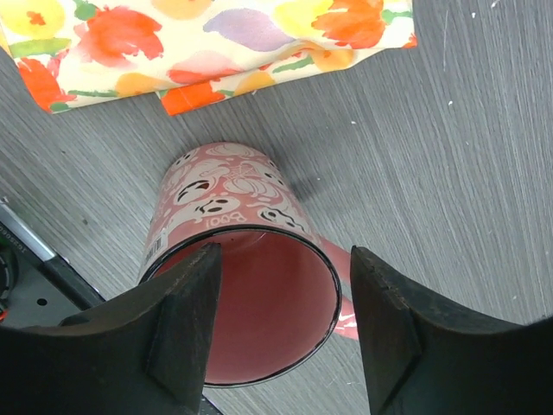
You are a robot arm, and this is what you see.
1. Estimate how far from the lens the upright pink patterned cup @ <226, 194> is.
16.1 cm.
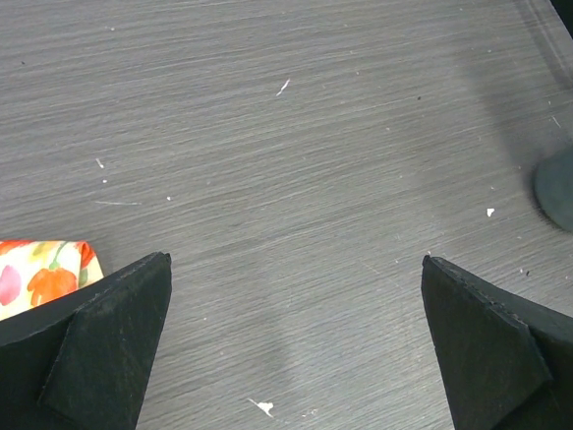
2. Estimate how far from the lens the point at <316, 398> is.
33.6 cm.
